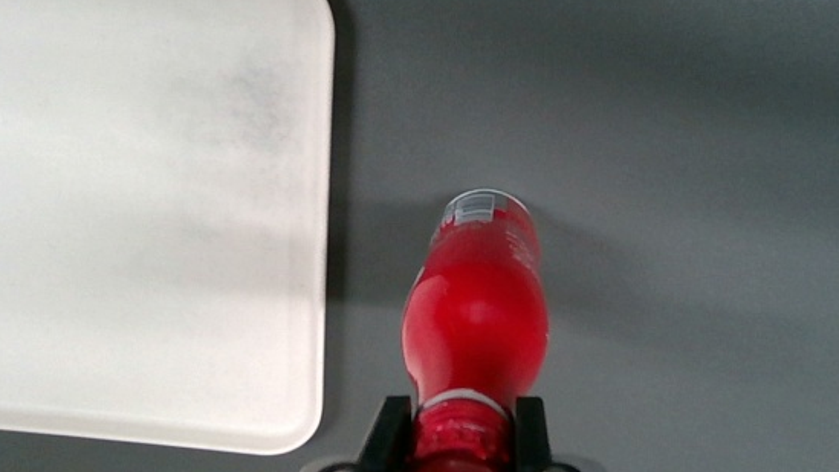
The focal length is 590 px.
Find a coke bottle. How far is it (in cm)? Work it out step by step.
Pixel: (476, 323)
Edge pixels: (405, 363), (541, 363)
Apparent size = 541 - 405 = 136 px
Physical size: about 4.3 cm
Distance = focal length * physical size / apparent size = 590 * 4.3 / 136 = 18.7 cm
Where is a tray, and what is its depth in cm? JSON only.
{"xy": [164, 63], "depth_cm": 27.9}
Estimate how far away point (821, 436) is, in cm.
34.5
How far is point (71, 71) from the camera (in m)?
0.281
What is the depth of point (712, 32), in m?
0.276
